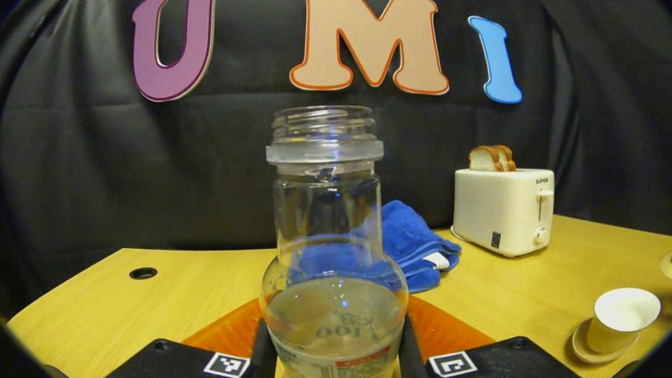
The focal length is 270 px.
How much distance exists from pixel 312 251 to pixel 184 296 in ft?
1.071

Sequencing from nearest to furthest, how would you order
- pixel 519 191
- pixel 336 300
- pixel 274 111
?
pixel 336 300
pixel 519 191
pixel 274 111

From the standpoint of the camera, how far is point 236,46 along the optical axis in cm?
38.5

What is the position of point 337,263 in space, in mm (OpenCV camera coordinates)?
(1, 31, 93)

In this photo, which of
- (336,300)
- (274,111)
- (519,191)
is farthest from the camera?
(274,111)

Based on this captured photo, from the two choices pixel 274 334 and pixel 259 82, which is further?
pixel 259 82

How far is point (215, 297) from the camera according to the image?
307mm

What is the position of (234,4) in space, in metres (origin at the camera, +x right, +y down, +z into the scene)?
(-0.203, -0.412, 0.366)

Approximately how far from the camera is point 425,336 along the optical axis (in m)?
0.091

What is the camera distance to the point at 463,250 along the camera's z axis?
0.437m

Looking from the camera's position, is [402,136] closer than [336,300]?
No

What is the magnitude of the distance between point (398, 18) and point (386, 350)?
23.11 inches

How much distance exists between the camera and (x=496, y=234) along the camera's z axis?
1.278 feet

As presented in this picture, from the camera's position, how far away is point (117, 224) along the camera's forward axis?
42.7 cm

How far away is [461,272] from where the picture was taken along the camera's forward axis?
1.142 ft

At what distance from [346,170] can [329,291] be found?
51 mm

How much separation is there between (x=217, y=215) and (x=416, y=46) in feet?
1.789

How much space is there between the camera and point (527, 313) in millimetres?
205

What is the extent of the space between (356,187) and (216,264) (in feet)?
1.389

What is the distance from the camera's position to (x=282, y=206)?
9.2 cm

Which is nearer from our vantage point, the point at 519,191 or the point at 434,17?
the point at 519,191

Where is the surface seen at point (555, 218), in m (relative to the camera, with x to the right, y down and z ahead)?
(0.595, 0.098, 0.522)

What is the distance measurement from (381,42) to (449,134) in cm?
25.7
